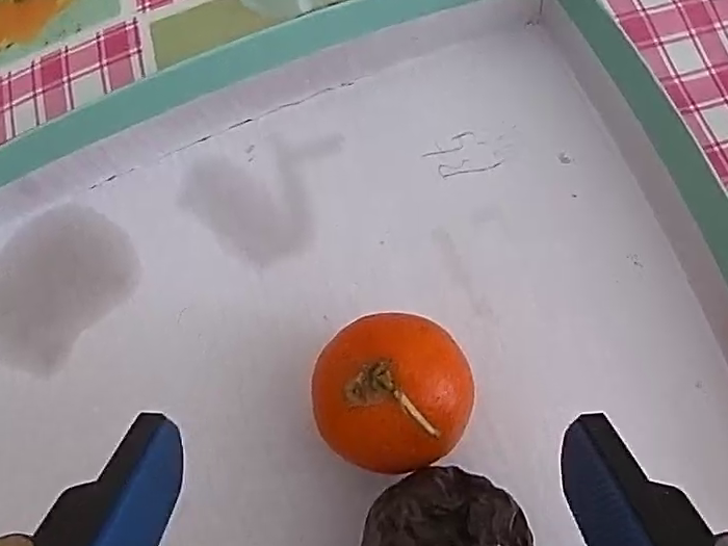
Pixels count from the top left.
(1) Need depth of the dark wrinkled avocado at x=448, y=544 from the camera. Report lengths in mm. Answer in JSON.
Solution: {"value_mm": 115}
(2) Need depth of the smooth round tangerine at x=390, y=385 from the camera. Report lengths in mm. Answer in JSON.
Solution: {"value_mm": 128}
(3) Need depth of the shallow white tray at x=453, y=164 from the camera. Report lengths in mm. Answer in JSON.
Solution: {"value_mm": 178}
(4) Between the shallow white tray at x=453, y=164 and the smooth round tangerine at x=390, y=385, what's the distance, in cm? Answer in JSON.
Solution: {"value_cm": 7.5}
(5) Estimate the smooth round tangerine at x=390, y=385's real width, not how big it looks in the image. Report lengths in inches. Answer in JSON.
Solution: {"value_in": 1.4}
